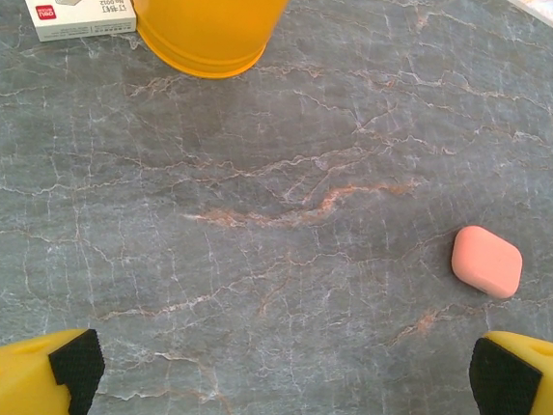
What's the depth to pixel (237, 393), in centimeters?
Depth: 21.8 cm.
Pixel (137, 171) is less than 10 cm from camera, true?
no
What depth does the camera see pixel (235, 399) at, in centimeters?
The depth is 21.7 cm.
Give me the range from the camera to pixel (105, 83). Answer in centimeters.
Close to 22.8 cm.
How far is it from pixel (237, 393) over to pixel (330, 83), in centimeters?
About 22.2 cm.
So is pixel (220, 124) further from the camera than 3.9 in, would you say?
yes
